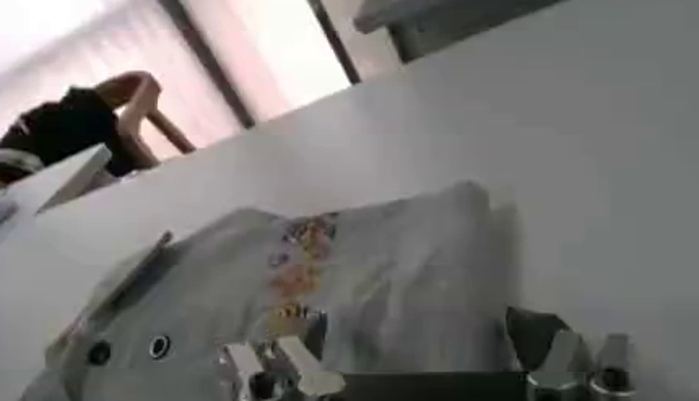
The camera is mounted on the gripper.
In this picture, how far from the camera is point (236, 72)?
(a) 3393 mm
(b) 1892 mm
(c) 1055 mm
b
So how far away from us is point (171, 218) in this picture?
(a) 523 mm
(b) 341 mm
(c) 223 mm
a
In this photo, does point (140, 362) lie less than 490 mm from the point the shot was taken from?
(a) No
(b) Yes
b
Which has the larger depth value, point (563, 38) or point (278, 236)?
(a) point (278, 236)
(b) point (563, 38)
b
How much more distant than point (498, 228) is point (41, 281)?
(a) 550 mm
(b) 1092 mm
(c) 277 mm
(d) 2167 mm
c
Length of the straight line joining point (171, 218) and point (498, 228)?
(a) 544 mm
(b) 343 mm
b
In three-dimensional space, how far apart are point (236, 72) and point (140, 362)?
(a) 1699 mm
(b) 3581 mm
a
